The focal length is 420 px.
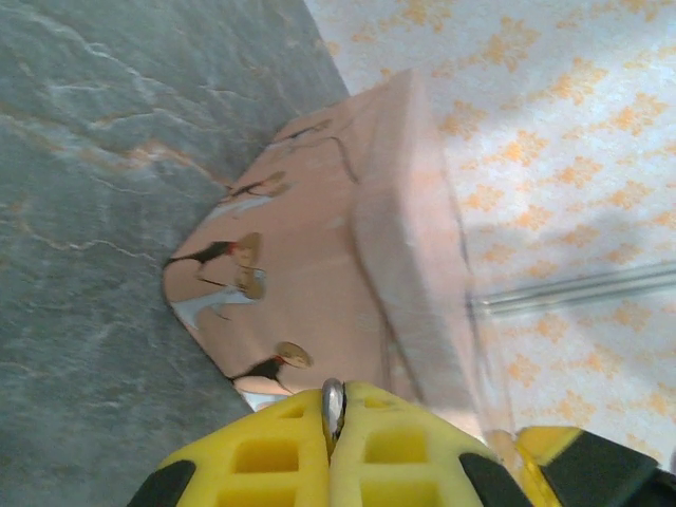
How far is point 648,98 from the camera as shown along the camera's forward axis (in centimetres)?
45.8

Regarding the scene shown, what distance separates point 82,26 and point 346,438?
147 millimetres

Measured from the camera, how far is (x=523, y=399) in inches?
27.37

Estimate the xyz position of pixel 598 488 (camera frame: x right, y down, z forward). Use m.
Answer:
(0.137, 0.121, 0.212)

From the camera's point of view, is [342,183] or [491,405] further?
[491,405]

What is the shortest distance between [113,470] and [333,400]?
0.07 m

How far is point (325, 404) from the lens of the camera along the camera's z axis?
0.08 metres

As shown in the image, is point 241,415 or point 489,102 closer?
point 241,415

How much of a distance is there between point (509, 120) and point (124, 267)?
18.95 inches

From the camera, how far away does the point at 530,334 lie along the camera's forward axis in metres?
0.75

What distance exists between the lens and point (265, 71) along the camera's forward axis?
0.25 m

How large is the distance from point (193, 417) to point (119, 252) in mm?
59

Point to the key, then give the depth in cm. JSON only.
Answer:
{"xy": [332, 392], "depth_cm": 8.4}

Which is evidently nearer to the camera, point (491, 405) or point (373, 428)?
point (373, 428)

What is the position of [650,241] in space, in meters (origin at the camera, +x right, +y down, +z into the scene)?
(0.502, -0.021, 0.650)

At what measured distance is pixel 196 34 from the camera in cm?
19.2

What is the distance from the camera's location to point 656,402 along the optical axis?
61.5 cm

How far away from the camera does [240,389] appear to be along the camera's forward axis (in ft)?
0.52
